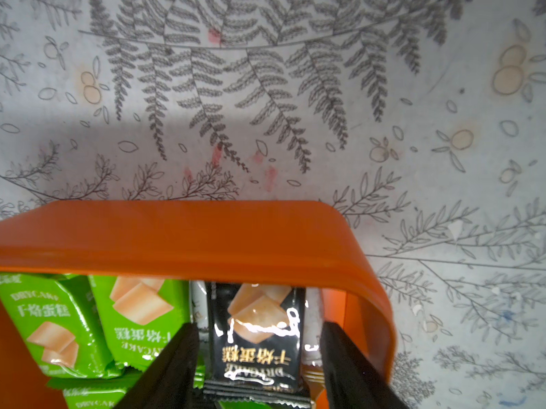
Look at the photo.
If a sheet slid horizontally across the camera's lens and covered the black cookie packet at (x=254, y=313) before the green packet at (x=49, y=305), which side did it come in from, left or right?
right
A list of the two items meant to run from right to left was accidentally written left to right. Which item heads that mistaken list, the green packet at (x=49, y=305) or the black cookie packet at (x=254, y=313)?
the green packet
